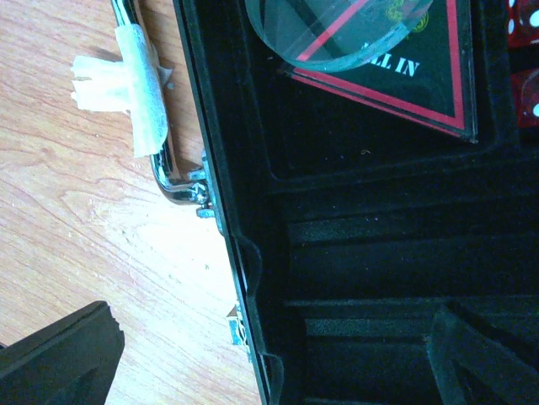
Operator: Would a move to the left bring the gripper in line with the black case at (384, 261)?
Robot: No.
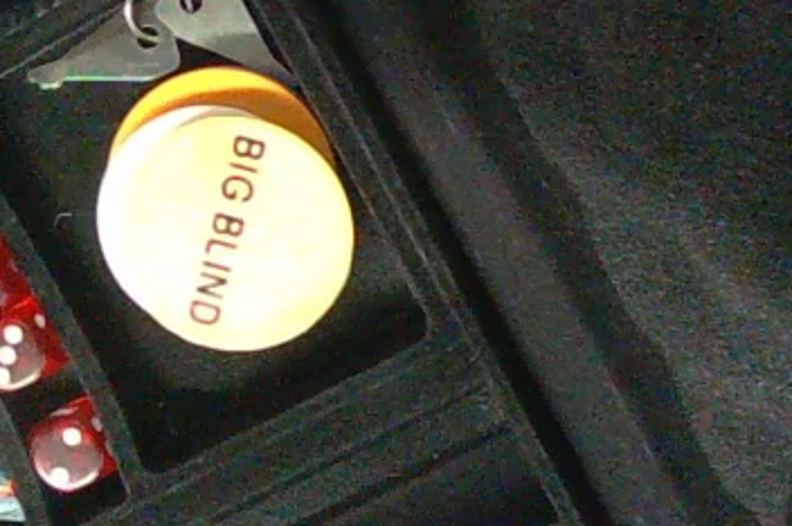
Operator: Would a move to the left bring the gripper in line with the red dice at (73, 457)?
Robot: Yes.
